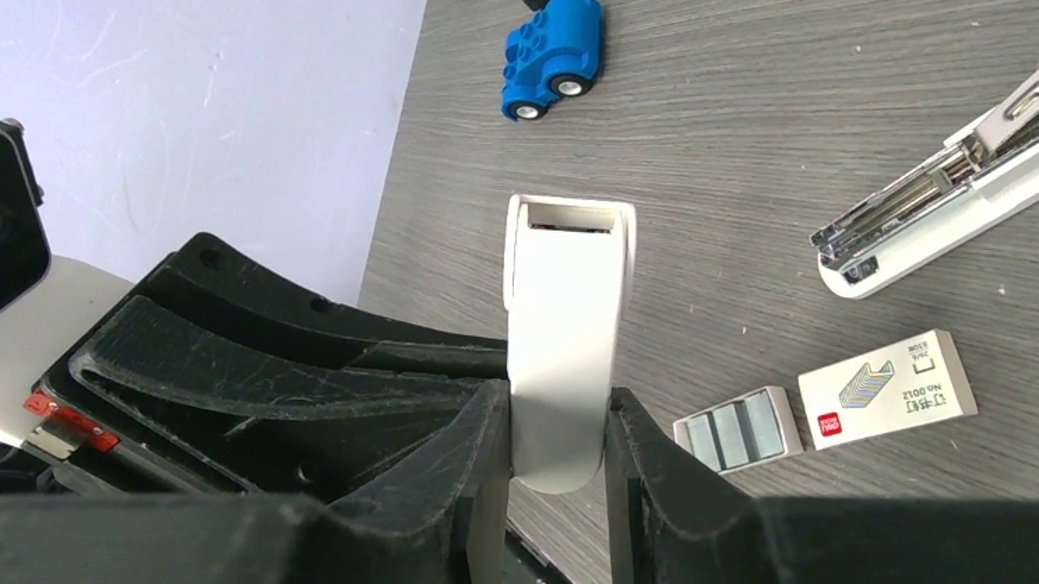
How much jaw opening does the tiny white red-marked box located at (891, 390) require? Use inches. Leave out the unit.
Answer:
1.1
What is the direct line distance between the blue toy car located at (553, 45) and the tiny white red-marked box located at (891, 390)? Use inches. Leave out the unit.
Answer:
11.2
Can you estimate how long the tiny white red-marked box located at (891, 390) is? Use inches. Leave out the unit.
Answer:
2.2
